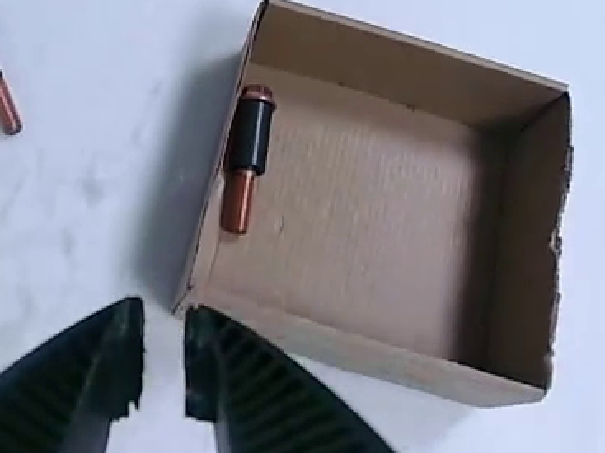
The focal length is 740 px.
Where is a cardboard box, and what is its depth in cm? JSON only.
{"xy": [360, 340], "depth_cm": 29.4}
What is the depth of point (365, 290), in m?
0.351
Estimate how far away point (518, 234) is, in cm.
35.1
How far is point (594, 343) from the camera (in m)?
0.362
